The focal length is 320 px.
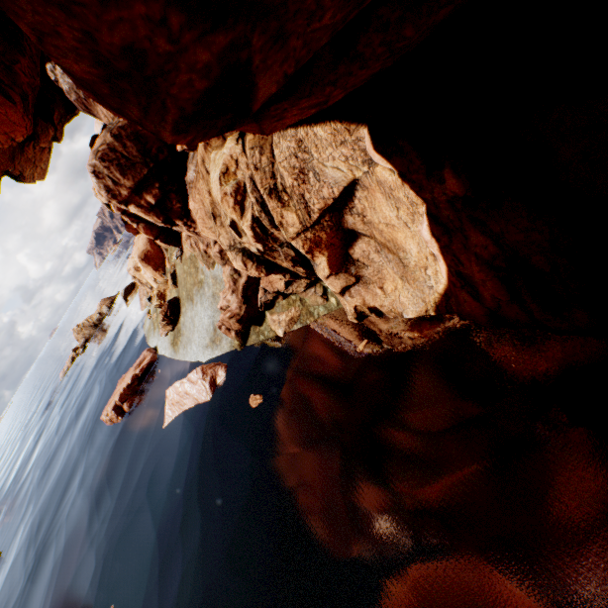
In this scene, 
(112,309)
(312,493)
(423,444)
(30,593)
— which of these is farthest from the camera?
(112,309)

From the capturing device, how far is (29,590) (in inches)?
586

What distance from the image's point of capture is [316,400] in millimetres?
6901

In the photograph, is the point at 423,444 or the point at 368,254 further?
the point at 368,254

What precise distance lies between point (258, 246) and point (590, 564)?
6.14 metres

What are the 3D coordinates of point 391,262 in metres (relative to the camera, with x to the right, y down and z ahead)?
(1.63, -0.76, 5.89)

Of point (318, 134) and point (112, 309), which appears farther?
point (112, 309)

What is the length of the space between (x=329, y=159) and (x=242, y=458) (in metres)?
6.98

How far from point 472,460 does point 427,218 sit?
3.42m

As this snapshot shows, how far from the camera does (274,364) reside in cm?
869

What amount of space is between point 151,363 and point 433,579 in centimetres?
1631

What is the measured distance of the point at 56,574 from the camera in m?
13.3

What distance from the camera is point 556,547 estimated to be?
3.31 meters

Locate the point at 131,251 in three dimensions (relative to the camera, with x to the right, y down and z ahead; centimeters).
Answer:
(-3754, -1149, 6884)

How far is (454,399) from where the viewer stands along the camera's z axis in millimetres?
4790

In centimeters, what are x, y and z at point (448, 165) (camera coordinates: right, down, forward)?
(175, -168, 387)

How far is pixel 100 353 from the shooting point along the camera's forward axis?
3278 centimetres

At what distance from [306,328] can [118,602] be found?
9376mm

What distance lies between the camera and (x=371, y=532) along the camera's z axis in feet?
15.5

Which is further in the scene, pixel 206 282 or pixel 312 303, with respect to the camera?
pixel 206 282

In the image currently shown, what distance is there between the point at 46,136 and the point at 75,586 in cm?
2373

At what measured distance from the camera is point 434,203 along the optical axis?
14.7 feet

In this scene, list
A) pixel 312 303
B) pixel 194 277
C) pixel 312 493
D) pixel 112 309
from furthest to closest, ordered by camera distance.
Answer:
pixel 112 309 → pixel 194 277 → pixel 312 303 → pixel 312 493
